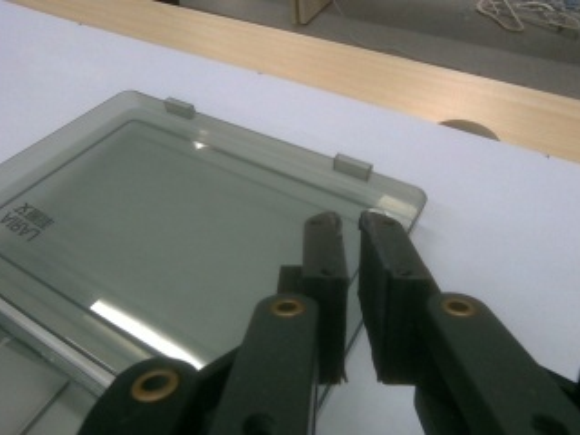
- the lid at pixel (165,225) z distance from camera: 21.2 centimetres
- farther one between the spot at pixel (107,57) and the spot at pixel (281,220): the spot at pixel (107,57)
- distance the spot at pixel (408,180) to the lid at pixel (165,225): 13.3 centimetres
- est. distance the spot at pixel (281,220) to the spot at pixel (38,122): 19.2 centimetres
